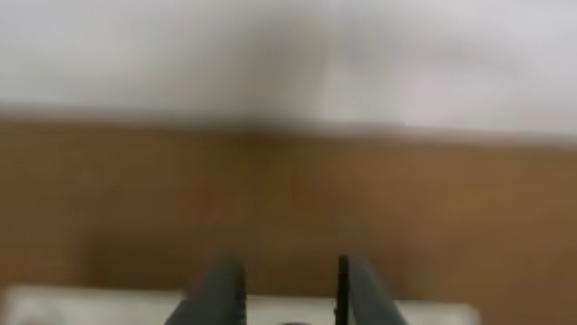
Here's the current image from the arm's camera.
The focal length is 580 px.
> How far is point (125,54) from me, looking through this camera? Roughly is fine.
33cm.
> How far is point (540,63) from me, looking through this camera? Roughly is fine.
33cm.
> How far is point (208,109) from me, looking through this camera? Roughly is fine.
37cm.
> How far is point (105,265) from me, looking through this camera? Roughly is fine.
32cm.
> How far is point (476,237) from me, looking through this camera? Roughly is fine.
34cm.
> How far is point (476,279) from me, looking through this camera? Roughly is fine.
33cm.
